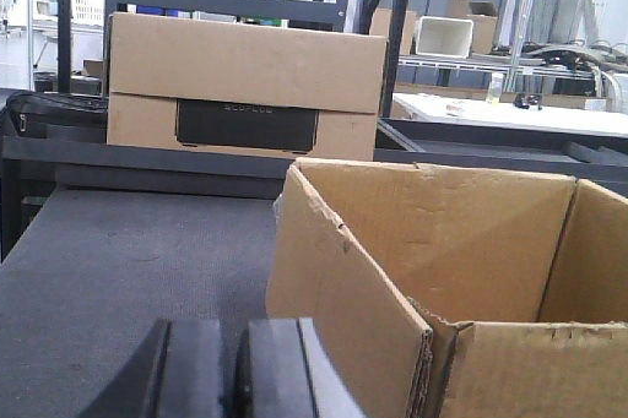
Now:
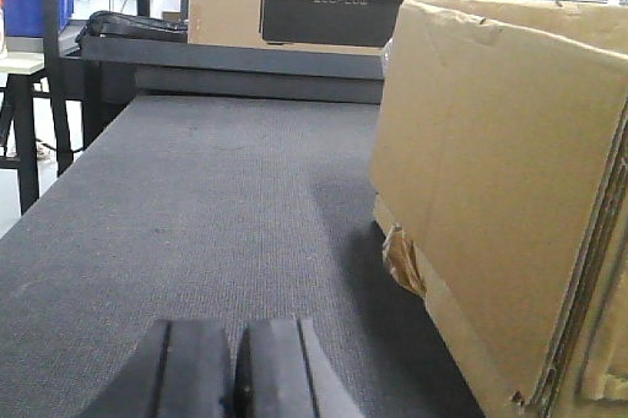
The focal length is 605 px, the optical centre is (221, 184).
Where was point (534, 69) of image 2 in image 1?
[374, 296]
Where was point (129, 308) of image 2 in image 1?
out of view
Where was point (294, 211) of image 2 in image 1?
hidden
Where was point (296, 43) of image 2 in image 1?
[208, 144]
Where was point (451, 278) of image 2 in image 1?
out of view
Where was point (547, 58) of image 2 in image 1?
[381, 295]
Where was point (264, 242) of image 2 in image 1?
hidden
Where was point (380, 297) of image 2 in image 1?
out of view
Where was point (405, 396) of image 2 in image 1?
out of view
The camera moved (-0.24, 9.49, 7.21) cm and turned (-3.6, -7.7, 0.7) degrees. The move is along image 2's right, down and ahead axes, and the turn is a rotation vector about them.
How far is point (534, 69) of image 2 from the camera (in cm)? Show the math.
Match in image 1: (374, 296)
Lens distortion: small
Without the rotation = (374, 296) rotated by (3.6, 7.7, -0.7) degrees = (463, 259)
Disparity in y = 259 − 69 = 190 px
Pixels from centre = 259 − 184 = 75 px
Depth = (focal length × move down − pixels from centre × move ahead) / disparity = (605 × 9.49 − 75 × 7.21) / 190 = (5741.45 − 540.75) / 190 = 5200.7 / 190 = 27.4 cm
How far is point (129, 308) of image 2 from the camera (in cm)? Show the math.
Match in image 1: out of view, so can't triangulate
Depth ≈ 40.6 cm
